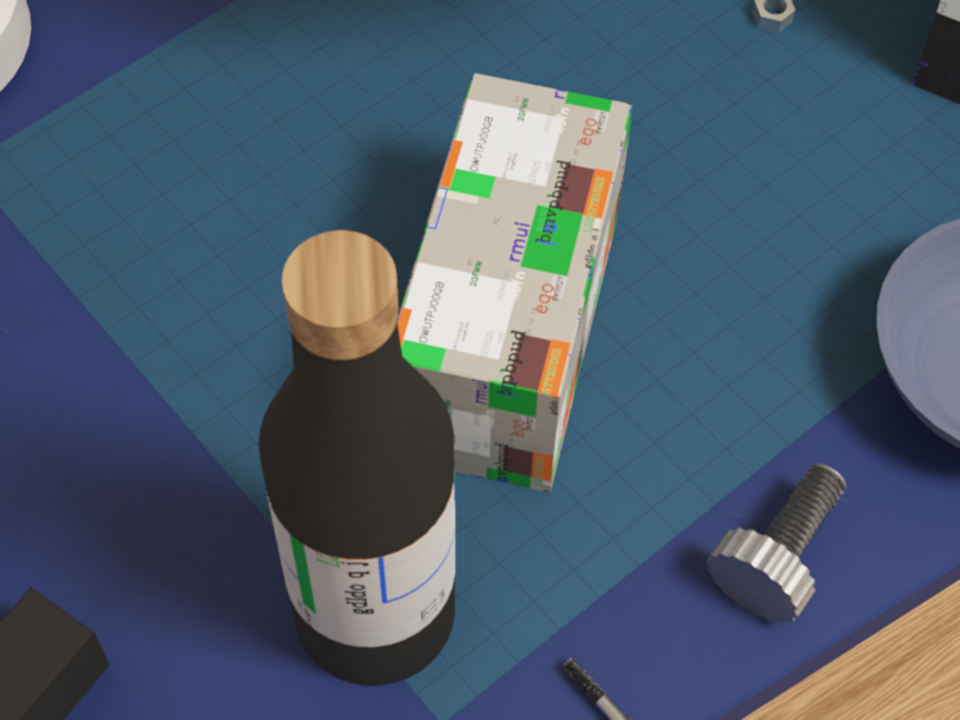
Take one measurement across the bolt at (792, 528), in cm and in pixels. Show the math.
Real span ≈ 6.1 cm
Edges: (741, 605), (832, 468)
Span in the image = √((832 - 741)² + (605 - 468)²) = 164 px
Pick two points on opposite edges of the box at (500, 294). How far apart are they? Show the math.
Real span ≈ 15.1 cm
Edges: (458, 471), (551, 88)
Span in the image = √((551 - 458)² + (471 - 88)²) = 394 px
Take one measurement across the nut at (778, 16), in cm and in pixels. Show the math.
Real span ≈ 1.7 cm
Edges: (754, 16), (793, 16)
Span in the image = 793 - 754 = 39 px
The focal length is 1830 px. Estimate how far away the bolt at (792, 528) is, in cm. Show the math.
Depth = focal length × real span / span in the image = 1830 × 6.1 / 164 = 68.1 cm
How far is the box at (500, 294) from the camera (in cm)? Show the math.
Depth = focal length × real span / span in the image = 1830 × 15.1 / 394 = 70.1 cm
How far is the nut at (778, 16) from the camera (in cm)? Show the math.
Depth = focal length × real span / span in the image = 1830 × 1.7 / 39 = 79.8 cm
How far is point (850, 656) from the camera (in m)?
1.652
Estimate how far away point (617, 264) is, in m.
0.758
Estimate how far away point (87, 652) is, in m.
0.645
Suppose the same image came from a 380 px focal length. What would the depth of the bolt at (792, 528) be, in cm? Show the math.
Depth = focal length × real span / span in the image = 380 × 6.1 / 164 = 14.1 cm
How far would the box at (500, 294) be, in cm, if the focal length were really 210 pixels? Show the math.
Depth = focal length × real span / span in the image = 210 × 15.1 / 394 = 8.0 cm
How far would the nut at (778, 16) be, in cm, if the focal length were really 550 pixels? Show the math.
Depth = focal length × real span / span in the image = 550 × 1.7 / 39 = 24.0 cm
